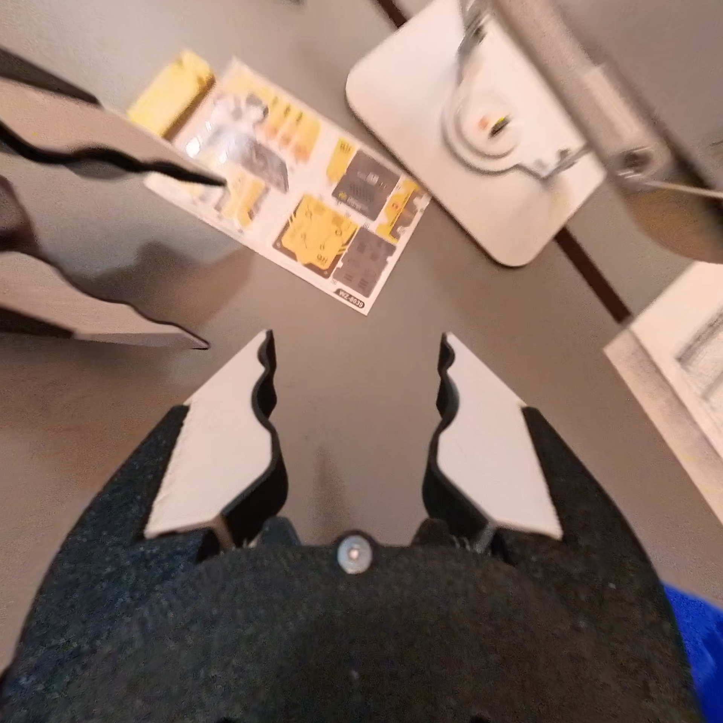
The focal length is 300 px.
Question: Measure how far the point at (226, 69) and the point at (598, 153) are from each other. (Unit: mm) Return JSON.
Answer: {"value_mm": 280}

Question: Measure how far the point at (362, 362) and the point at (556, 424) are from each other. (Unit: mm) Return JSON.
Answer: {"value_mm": 185}

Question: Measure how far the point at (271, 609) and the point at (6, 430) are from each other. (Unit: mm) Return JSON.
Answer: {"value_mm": 272}

